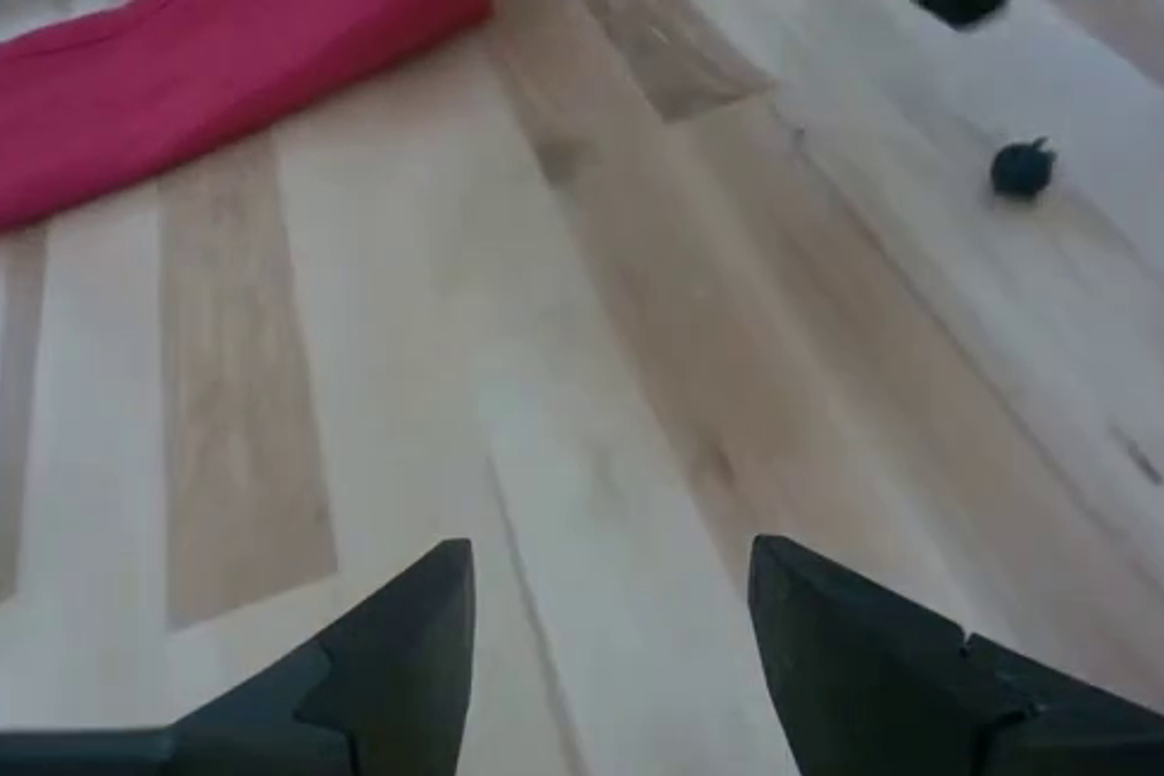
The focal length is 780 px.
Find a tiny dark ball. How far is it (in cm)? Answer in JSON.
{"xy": [1027, 163], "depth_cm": 20.5}
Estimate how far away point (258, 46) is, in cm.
29.5
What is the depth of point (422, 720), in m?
0.076
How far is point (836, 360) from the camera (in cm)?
19.6
